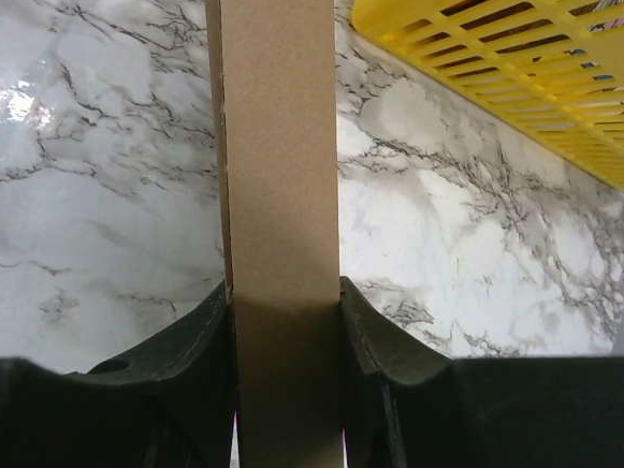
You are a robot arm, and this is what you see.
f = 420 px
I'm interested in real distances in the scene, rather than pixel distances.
How far would I have to move to get from pixel (423, 15) to pixel (271, 463) in a straight line? Best guess: 20.8 centimetres.
How far are pixel (359, 344) and pixel (565, 337) from each other? It comes to 42.6 centimetres.
How far is the paper box at (280, 165) from me, looking through this camera? It's roughly 10.5 centimetres from the lens.
